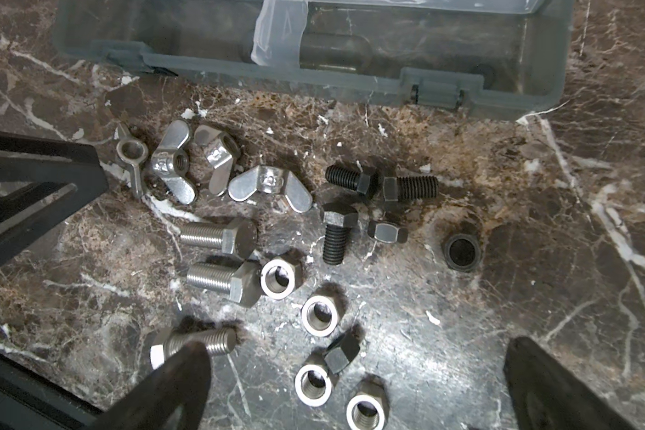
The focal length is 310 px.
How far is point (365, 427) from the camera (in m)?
0.18
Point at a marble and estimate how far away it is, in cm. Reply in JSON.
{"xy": [630, 198], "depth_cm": 17.4}
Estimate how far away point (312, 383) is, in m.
0.20
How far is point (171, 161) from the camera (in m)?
0.22
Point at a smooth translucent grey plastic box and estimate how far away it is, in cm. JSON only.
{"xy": [391, 5], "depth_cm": 20.4}
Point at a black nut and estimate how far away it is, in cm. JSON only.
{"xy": [342, 351], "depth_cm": 18.0}
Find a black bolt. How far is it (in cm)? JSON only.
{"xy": [403, 189], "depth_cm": 18.2}
